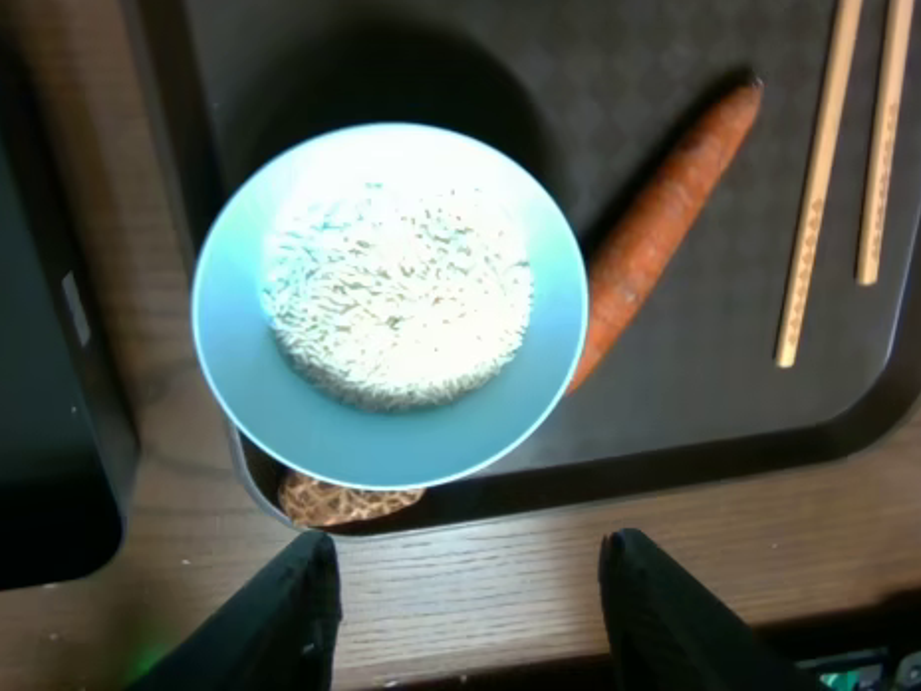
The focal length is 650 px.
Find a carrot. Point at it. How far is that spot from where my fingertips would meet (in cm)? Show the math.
Where the fingertips would meet: pixel (465, 563), depth ≈ 9.5 cm
Carrot: pixel (636, 253), depth ≈ 22.6 cm
Ahead = object depth − fingertip depth = 22.6 − 9.5 = 13.1 cm
Right of the fingertips ≈ 5.9 cm
Down from the fingertips ≈ -6.2 cm
Straight-line distance = √(ahead² + right² + down²) = √(13.1² + 5.9² + (-6.2)²) = 15.6 cm
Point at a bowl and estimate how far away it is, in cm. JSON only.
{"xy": [380, 451], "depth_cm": 22.7}
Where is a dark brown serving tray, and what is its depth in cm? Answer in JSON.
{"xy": [566, 66], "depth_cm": 22.0}
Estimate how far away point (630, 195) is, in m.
0.242
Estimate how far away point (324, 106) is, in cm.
21.2
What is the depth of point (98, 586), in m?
0.274
